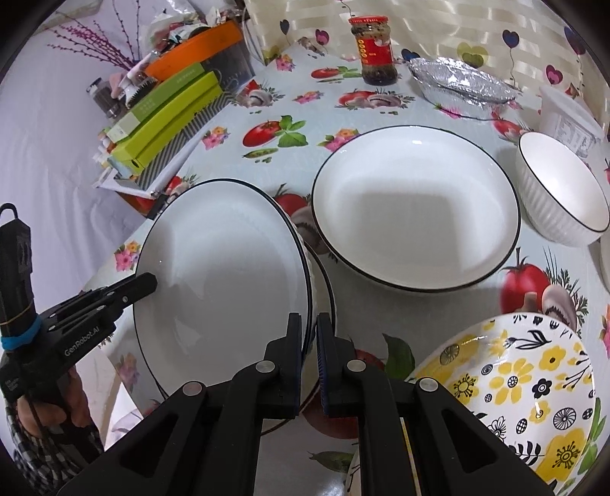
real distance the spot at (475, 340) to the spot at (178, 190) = 40.9cm.
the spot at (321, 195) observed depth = 19.3cm.
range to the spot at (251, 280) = 15.7cm.
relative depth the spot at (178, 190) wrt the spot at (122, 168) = -9.8cm.
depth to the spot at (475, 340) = 9.5cm.
